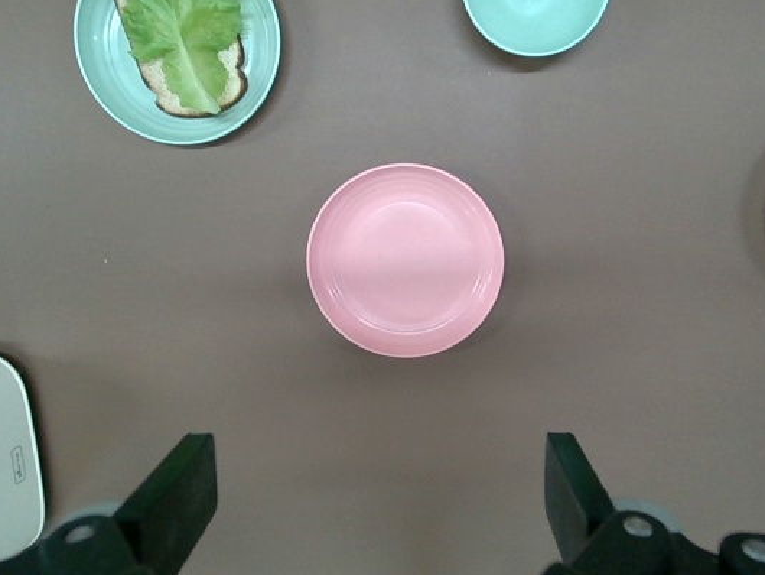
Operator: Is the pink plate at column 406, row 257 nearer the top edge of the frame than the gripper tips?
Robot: Yes.
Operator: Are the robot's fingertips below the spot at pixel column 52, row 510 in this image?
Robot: No.
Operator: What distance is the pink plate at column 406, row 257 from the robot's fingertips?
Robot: About 421 mm.
